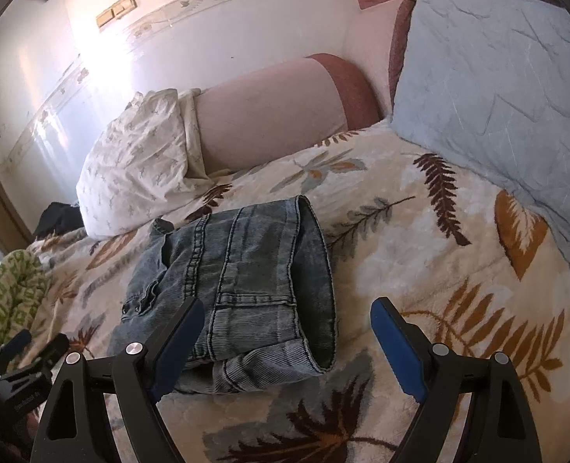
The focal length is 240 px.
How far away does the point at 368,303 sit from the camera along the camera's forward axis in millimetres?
195

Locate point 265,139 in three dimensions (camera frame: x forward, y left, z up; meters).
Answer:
(0.513, 0.045, 0.208)

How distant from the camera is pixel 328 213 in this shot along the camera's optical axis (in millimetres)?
310

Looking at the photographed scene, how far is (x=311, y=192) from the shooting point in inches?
14.13

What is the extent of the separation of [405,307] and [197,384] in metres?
0.18

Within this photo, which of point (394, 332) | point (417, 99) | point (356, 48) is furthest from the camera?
point (356, 48)

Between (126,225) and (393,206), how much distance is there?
1.740 feet

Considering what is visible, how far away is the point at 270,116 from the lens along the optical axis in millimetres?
499

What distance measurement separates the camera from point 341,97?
19.30 inches

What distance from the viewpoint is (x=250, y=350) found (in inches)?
6.26

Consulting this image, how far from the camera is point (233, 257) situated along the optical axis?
0.753 feet

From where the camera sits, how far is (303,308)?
0.20m

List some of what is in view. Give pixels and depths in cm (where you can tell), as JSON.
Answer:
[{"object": "pants", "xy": [244, 282], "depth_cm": 21.0}, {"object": "light-blue quilted cushion", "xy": [501, 79]}]

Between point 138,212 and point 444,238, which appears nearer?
point 444,238

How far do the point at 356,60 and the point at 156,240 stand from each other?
685 millimetres

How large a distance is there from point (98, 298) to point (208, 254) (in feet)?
0.96

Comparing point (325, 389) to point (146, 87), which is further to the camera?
point (146, 87)

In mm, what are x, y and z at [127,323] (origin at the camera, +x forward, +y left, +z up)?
(190, 158, -92)
